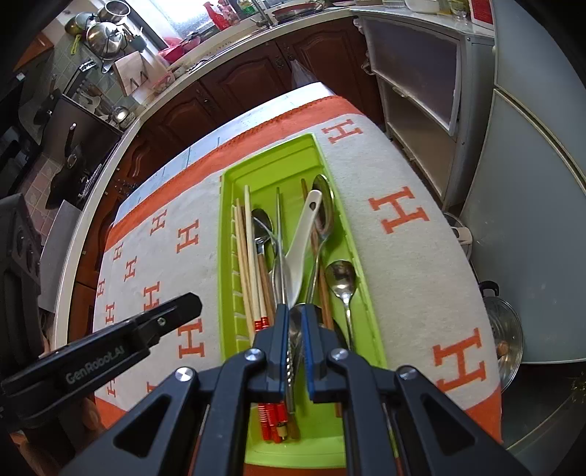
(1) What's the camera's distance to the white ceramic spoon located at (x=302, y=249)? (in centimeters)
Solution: 19 centimeters
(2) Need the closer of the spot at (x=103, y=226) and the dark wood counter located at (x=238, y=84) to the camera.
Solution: the spot at (x=103, y=226)
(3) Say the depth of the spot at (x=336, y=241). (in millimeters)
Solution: 203 millimeters
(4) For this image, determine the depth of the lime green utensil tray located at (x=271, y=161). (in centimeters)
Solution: 25 centimeters
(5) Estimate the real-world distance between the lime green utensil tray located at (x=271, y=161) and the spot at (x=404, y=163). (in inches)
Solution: 6 inches
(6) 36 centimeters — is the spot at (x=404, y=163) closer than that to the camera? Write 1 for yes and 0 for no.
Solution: 1
